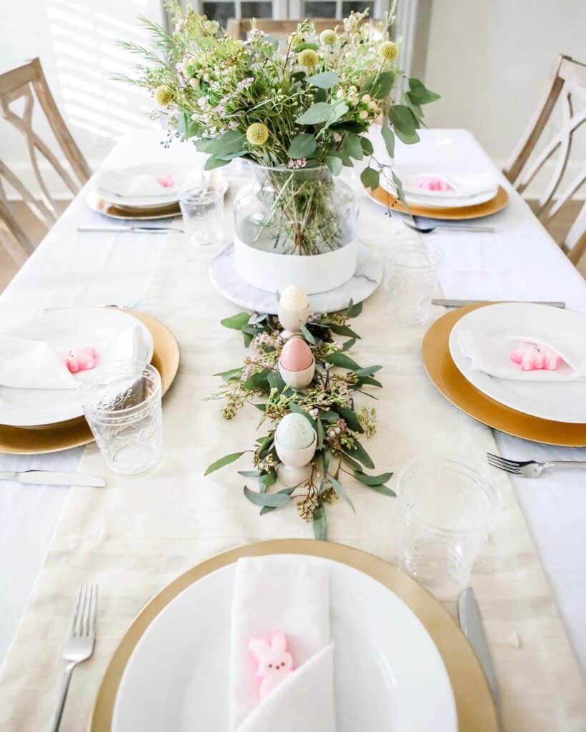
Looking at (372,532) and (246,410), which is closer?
(372,532)

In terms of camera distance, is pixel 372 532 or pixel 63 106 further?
pixel 63 106

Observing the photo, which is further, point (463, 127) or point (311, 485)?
point (463, 127)

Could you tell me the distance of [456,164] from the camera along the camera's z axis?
154 cm

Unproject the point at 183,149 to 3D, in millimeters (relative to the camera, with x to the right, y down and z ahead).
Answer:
(-312, -615, 1663)

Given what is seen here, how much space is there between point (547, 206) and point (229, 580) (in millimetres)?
1490

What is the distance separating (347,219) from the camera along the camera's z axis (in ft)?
3.33

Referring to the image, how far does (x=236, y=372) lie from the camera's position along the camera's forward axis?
0.84 meters

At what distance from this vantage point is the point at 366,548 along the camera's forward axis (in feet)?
2.06

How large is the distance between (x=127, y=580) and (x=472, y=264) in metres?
0.87

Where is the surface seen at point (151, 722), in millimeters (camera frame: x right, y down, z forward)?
(-111, 278, 457)

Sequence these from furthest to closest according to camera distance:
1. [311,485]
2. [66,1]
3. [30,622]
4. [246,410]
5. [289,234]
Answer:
[66,1], [289,234], [246,410], [311,485], [30,622]

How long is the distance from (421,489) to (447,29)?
9.24 ft

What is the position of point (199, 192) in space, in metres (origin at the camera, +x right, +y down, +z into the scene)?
(-0.21, -0.38, 1.28)

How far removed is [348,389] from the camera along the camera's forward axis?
2.65ft

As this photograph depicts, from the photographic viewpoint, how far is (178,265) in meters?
1.15

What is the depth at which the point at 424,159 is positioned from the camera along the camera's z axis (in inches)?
61.4

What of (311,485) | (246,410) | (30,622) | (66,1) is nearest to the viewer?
(30,622)

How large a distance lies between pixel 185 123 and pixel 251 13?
2.36 metres

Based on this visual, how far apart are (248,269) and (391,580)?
611mm

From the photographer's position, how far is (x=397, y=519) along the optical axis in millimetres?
625

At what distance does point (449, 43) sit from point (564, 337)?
248cm

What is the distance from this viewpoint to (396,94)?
2961 mm
